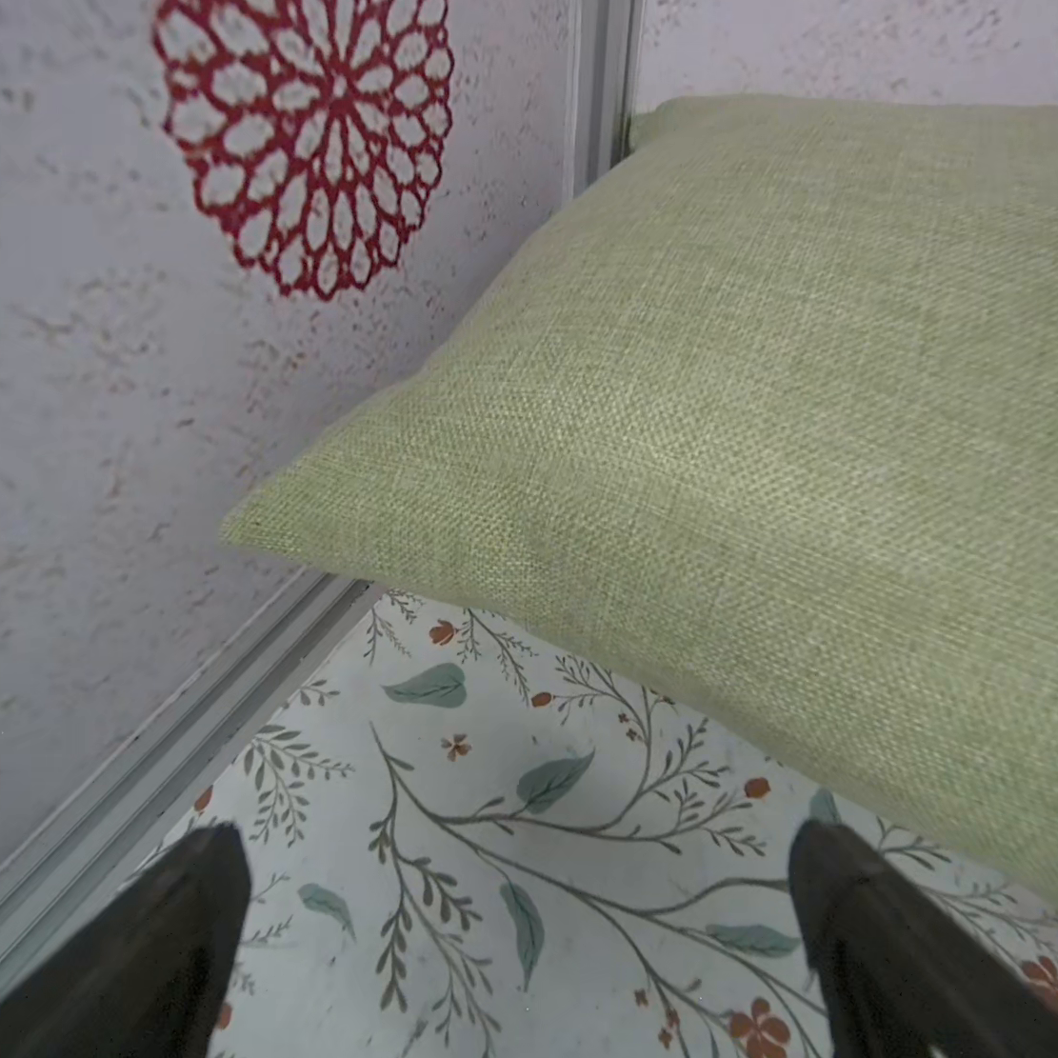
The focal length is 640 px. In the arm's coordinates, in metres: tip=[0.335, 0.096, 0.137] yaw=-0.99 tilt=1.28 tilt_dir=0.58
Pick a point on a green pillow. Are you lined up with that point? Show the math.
Green pillow: at (953, 476)
Where the gripper would land if lowered straight down: (540, 1025)
Gap right in the image ≈ 0.099 m
Gap up in the image ≈ 0.078 m
Image right, in the arm's axes = (cos(yaw), sin(yaw)) = (cos(-0.99), sin(-0.99)) = (0.549, -0.836)
Image up, in the arm's axes = (-sin(yaw), cos(yaw)) = (0.836, 0.549)
Move = gap right · image right + gap up · image up = 0.099 · (0.549, -0.836) + 0.078 · (0.836, 0.549) = (0.120, -0.040) m
New position = tip + move = (0.335, 0.096) + (0.120, -0.040) = (0.455, 0.056) m
Length of the move = √(0.120² + (-0.040)²) = 0.126 m
Lined up (within 0.02 m)? 0.126 ≥ 0.02, so no
